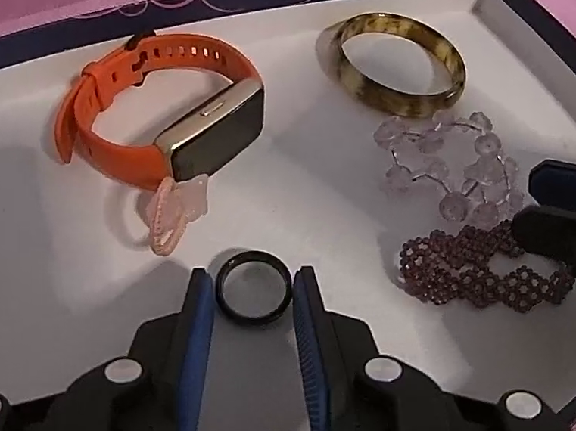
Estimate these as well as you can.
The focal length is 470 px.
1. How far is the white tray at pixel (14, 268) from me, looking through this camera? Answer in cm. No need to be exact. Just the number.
13
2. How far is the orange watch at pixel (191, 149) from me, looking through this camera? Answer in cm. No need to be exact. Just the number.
14
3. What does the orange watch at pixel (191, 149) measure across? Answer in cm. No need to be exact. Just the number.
7
